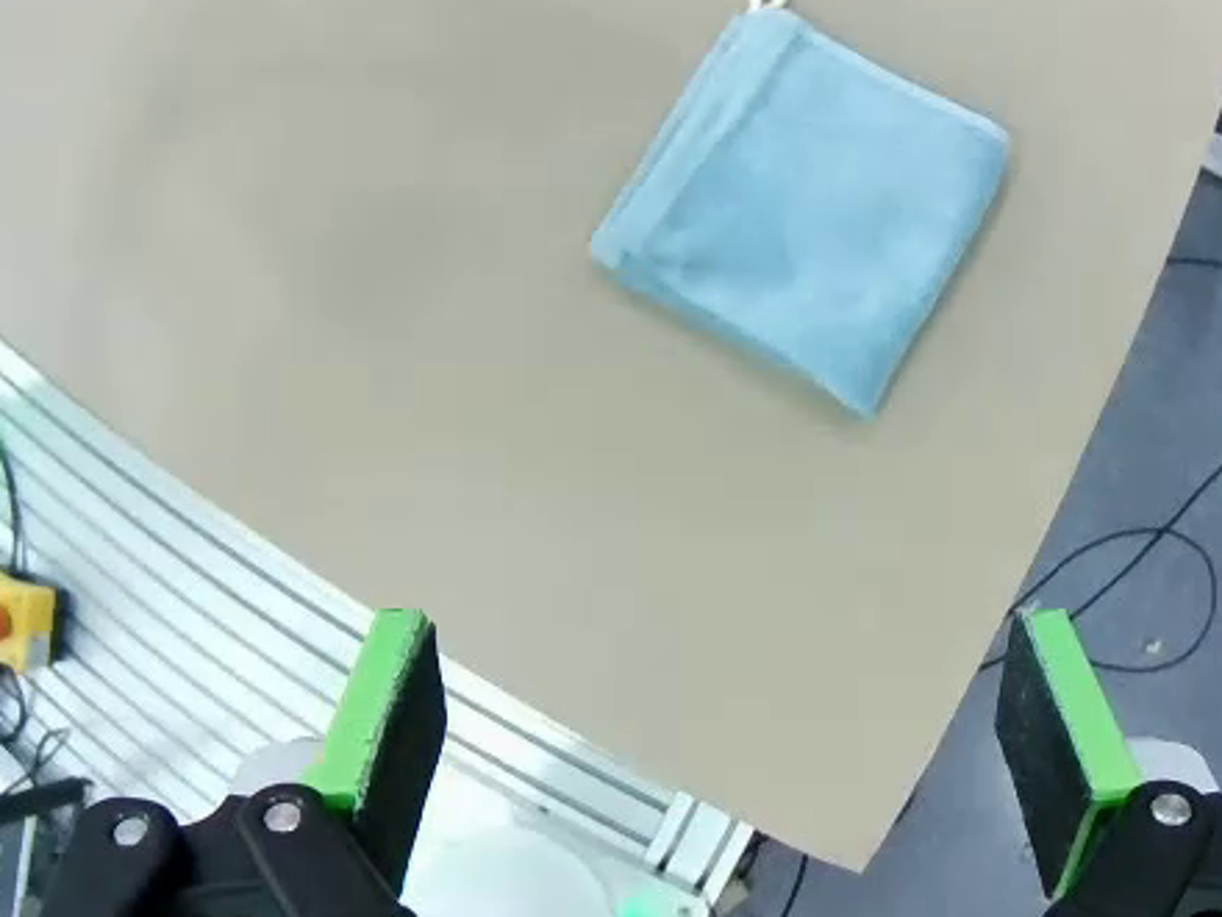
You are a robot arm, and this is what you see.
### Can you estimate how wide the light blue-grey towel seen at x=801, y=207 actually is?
0.18 m

